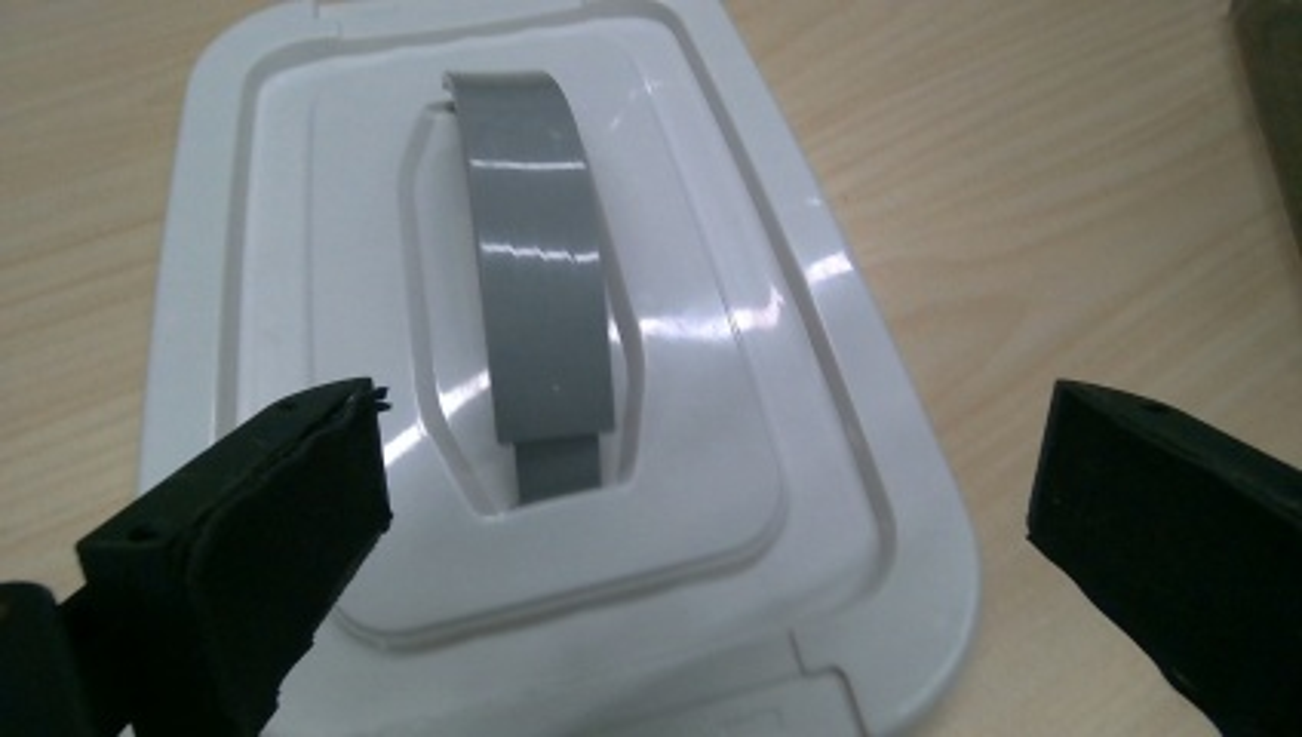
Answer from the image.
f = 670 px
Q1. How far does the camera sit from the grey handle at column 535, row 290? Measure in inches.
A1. 5.2in.

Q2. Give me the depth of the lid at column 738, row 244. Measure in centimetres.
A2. 17.7cm.

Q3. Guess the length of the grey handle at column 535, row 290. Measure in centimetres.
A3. 9.4cm.

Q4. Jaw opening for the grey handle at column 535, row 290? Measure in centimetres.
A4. 2.5cm.

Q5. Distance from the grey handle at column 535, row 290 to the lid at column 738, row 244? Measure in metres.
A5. 0.068m.

